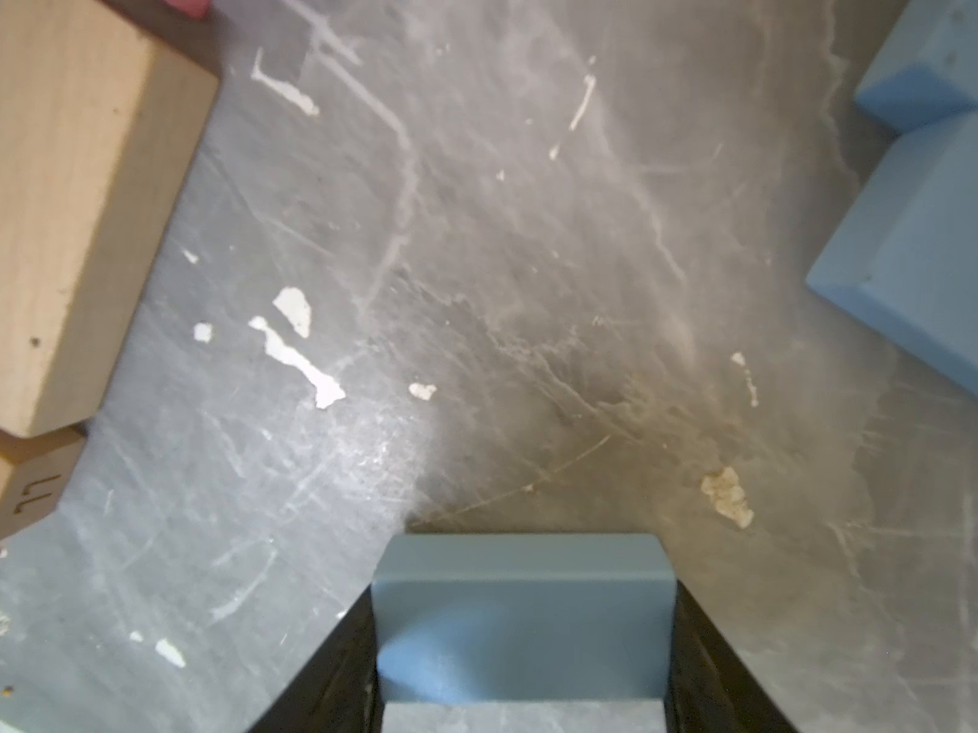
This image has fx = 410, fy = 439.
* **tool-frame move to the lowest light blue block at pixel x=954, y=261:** Right: 7.3 centimetres, up: 7.2 centimetres, forward: 0.8 centimetres.
